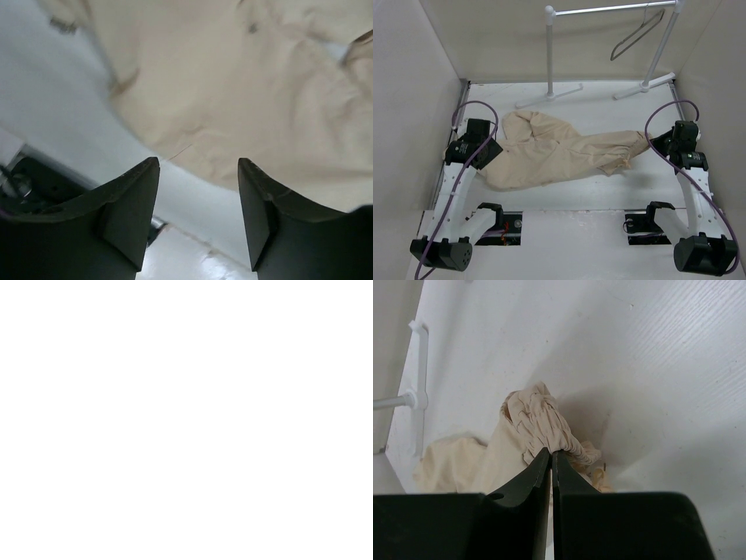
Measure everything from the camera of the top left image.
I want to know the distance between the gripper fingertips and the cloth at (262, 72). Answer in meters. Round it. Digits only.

0.19

